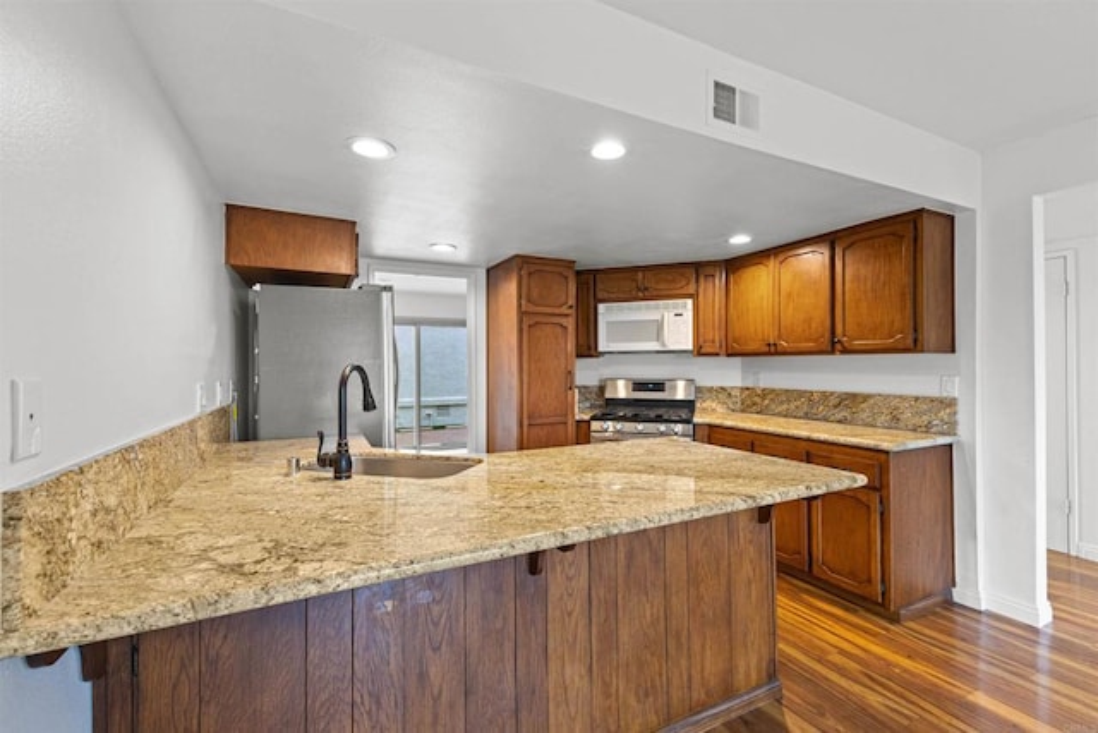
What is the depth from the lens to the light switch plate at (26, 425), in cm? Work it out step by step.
Edges: (25, 379), (25, 460)
Actual span across the view ≈ 11.7 cm
Span in the image = 460 − 379 = 81 px
Focal length ≈ 520 px
Depth = focal length × actual span ÷ span in the image = 520 × 11.7 ÷ 81 = 75.1 cm
